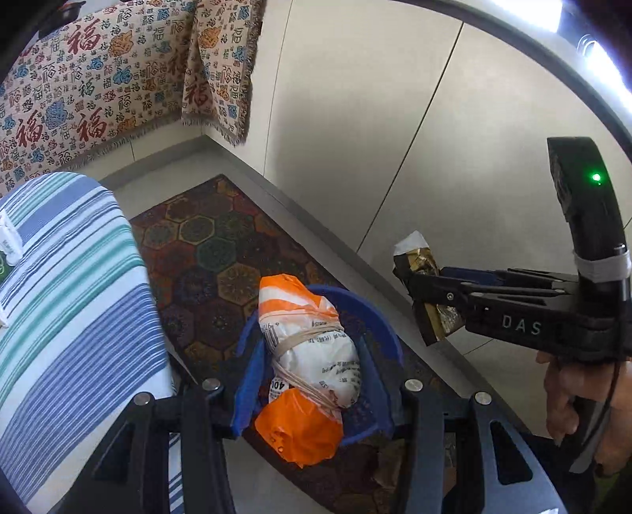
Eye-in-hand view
(1) Could you check if the gold packet @ column 418, row 260 is closer to the camera than 0.1 meters?
Solution: No
(2) Checking: how far is the blue basket @ column 375, row 316 from my camera right now, in meters? No need to be exact. Just the number.
Solution: 0.40
(3) Tell me the distance from the viewpoint to the point at column 133, row 120. [meters] No need to be exact. Just the number.
Solution: 0.57
(4) which one closer to camera, the point at column 252, row 281 or the white cabinet wall @ column 375, row 118?
Solution: white cabinet wall @ column 375, row 118
